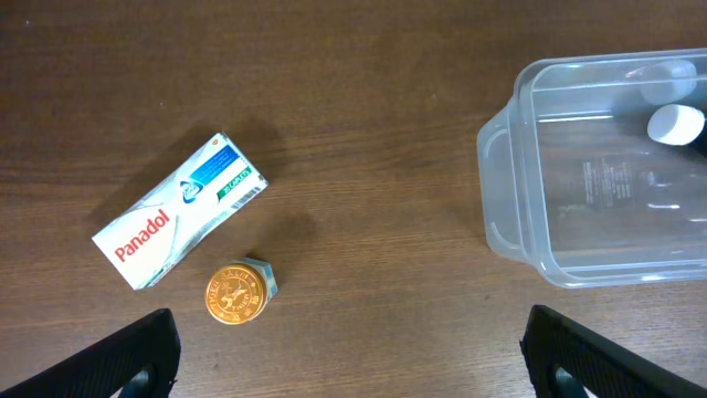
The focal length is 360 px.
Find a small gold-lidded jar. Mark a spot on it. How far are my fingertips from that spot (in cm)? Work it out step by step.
Where the fingertips would meet: pixel (351, 327), depth: about 9.5 cm
Small gold-lidded jar: pixel (236, 292), depth: about 23.4 cm
Forward = object depth - fingertip depth = 23.4 - 9.5 = 13.9 cm
Right of the fingertips: about -7.6 cm
Down from the fingertips: about 2.7 cm
Distance = sqrt(forward^2 + right^2 + down^2) = sqrt(13.9^2 + (-7.6)^2 + 2.7^2) = 16.1 cm
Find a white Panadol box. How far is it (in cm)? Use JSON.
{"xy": [177, 210], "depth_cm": 25.4}
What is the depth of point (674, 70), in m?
0.22
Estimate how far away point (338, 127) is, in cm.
30.1
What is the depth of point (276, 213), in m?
0.29
